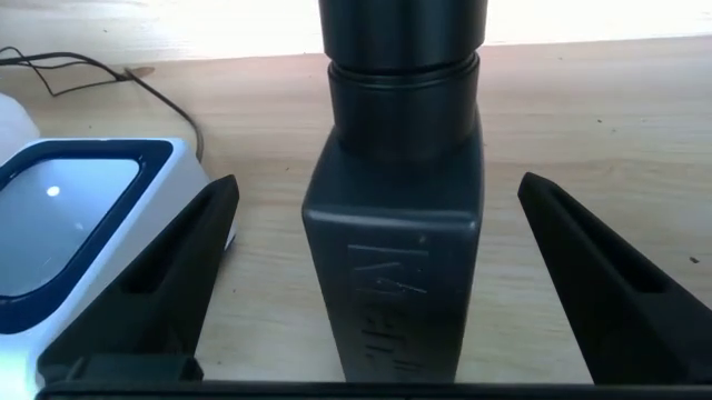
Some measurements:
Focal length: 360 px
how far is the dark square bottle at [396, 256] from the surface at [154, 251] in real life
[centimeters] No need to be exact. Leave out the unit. 6
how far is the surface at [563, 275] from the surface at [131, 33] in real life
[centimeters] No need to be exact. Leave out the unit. 55
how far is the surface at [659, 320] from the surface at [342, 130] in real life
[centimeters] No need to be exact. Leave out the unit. 7
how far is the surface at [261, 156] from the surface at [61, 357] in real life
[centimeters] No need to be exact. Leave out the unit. 22
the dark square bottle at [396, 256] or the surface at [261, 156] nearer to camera dark square bottle at [396, 256]
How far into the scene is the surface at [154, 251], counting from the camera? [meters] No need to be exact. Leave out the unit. 0.08
